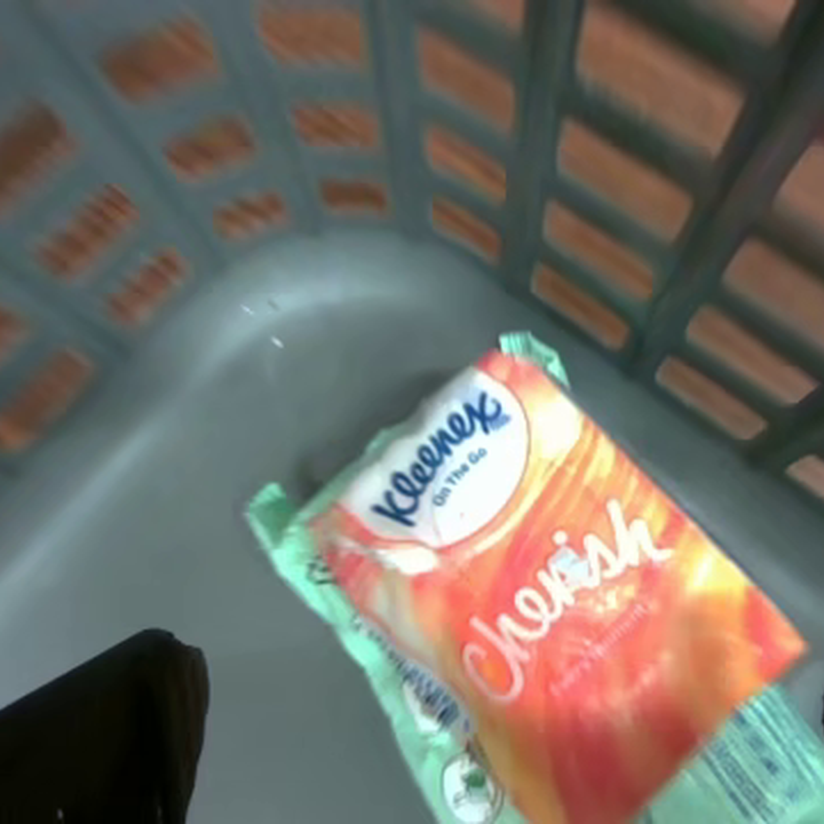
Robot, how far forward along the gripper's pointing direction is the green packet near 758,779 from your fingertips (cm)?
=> 2 centimeters more.
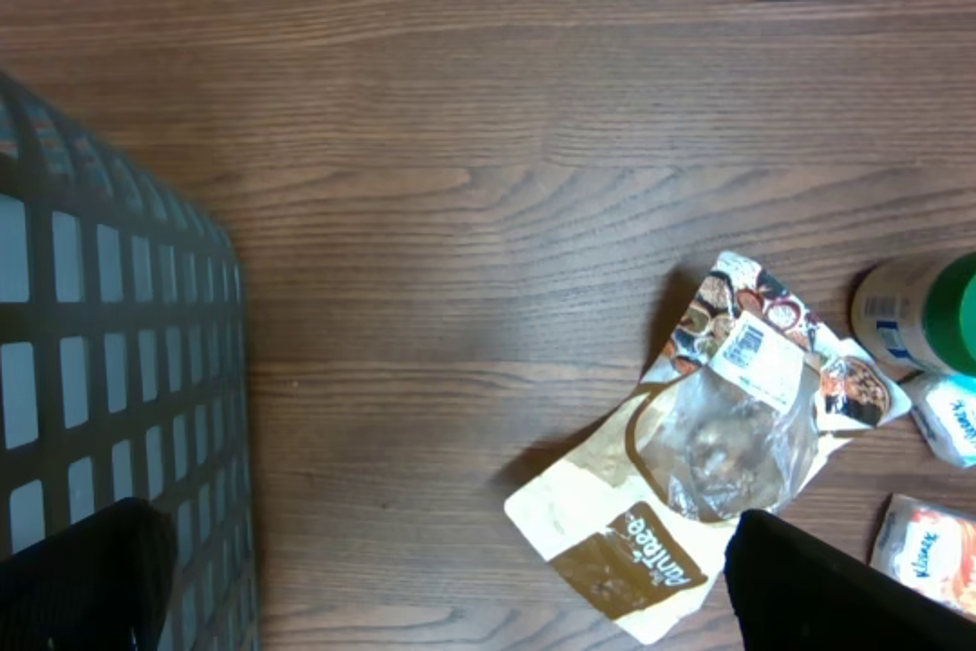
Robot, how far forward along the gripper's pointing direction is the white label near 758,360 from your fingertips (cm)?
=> 21 centimeters more.
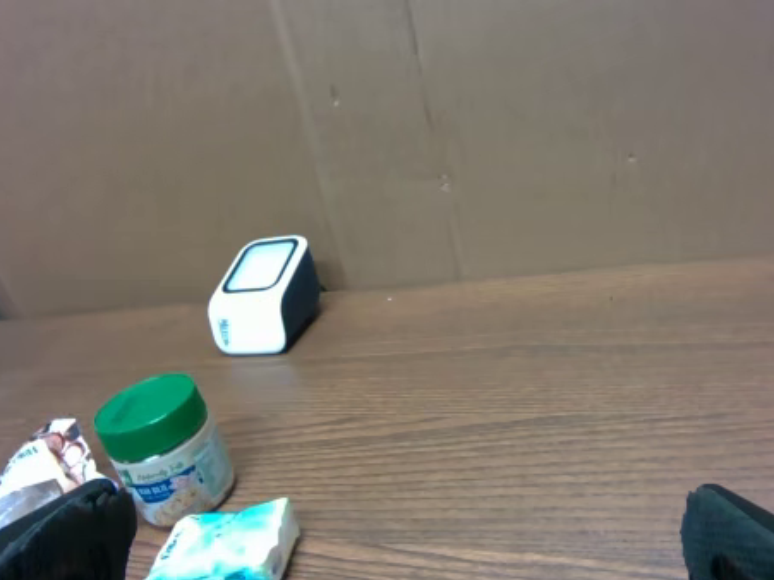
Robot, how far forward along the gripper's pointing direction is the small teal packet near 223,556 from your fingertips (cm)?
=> 15 centimeters more.
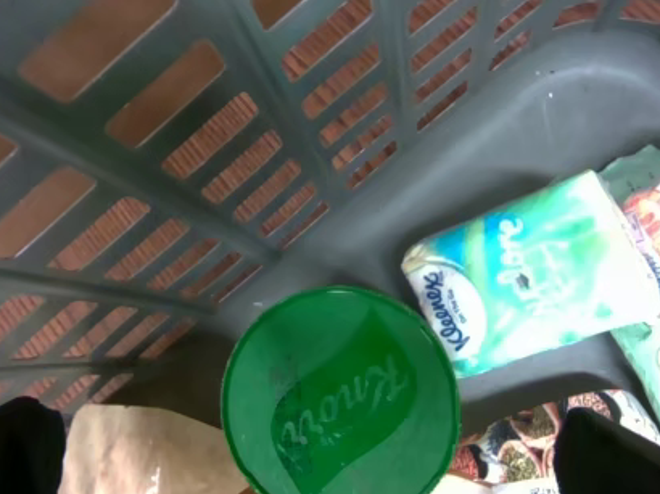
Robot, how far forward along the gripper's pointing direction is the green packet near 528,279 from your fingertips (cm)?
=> 8 centimeters more.
